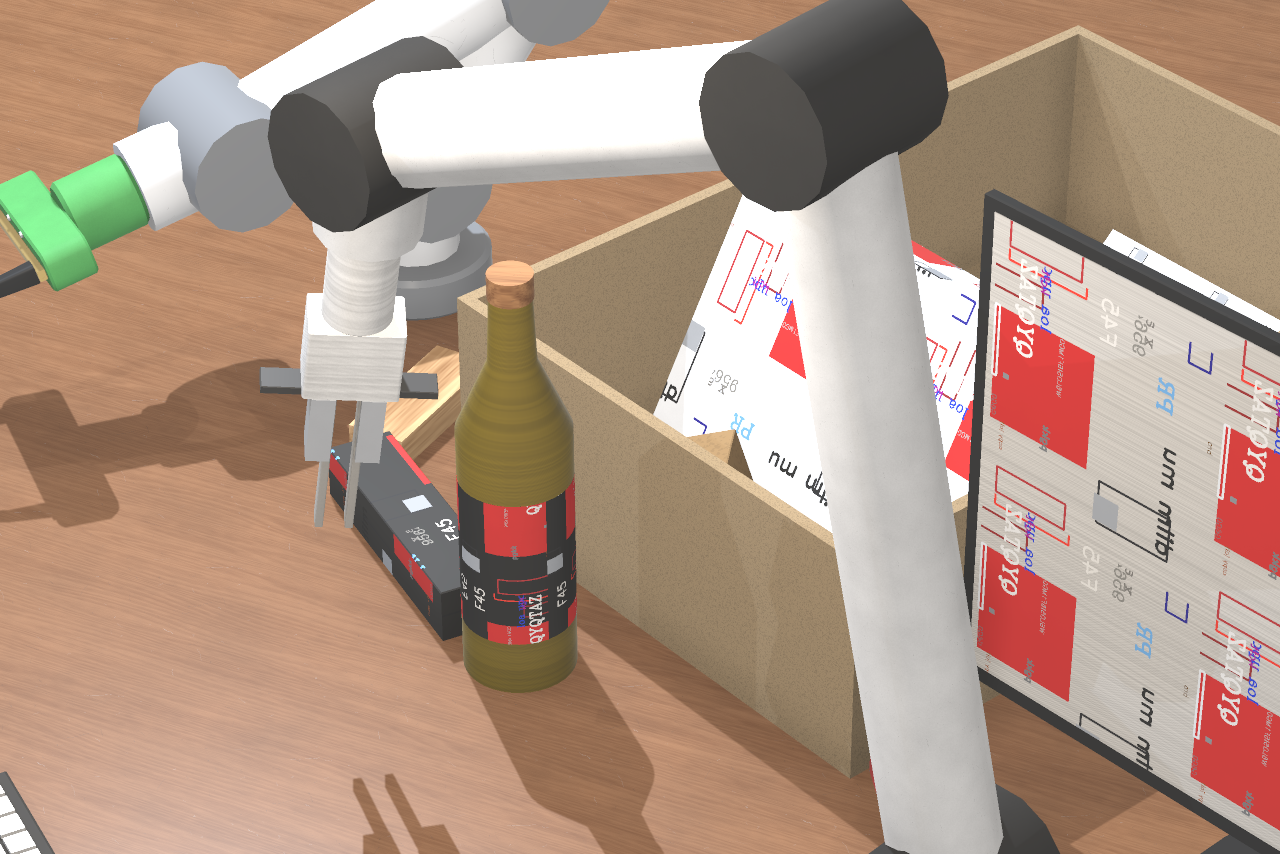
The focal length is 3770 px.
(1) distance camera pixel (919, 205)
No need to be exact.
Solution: 9 feet
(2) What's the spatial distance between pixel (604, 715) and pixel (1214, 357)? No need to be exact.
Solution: 2 feet
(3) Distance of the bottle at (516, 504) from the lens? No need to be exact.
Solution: 8 feet
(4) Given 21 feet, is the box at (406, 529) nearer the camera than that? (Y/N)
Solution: Y
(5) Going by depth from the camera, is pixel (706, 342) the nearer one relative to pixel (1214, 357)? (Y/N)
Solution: N
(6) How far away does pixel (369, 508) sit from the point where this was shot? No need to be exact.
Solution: 8 feet
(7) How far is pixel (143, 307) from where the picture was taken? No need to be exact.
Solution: 9 feet
